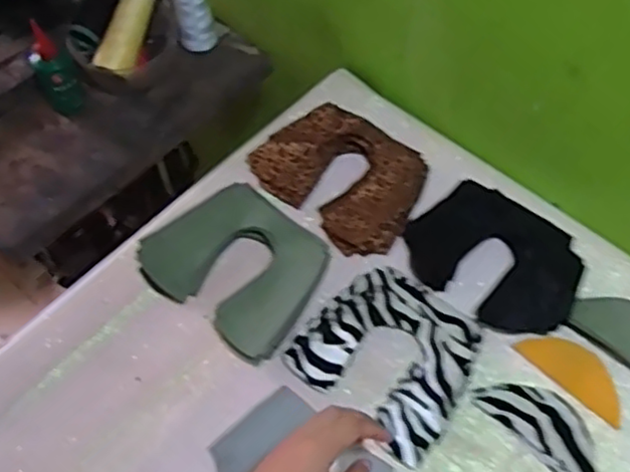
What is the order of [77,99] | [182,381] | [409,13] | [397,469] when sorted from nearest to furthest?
[397,469] → [182,381] → [409,13] → [77,99]

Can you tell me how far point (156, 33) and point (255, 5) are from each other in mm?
151

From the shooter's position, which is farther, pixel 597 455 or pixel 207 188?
pixel 207 188

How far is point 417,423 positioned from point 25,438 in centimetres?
34.5

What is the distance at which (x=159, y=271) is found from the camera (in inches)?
25.94

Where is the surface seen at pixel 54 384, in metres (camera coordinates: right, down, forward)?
(-0.238, 0.136, 0.632)

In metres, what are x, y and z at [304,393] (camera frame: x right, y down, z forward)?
(-0.009, 0.142, 0.617)

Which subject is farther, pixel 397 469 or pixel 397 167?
pixel 397 167

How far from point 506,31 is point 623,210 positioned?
211 mm

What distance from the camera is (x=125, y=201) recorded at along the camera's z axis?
1114 millimetres

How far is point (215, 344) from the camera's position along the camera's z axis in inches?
25.66

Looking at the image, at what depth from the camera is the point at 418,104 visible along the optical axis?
0.784 meters

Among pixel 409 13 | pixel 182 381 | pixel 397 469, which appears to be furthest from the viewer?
pixel 409 13

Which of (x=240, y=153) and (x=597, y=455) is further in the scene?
(x=240, y=153)

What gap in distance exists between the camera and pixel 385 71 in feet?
2.586

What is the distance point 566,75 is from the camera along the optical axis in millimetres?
606

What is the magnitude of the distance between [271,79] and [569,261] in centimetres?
50.0

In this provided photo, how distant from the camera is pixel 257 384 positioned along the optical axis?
626 millimetres

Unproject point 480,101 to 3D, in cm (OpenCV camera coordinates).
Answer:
(17.5, -14.2, 71.1)

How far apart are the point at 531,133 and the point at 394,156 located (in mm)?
144

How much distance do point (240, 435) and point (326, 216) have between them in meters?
0.235

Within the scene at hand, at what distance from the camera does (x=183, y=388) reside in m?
0.633

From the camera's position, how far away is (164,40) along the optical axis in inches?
32.32
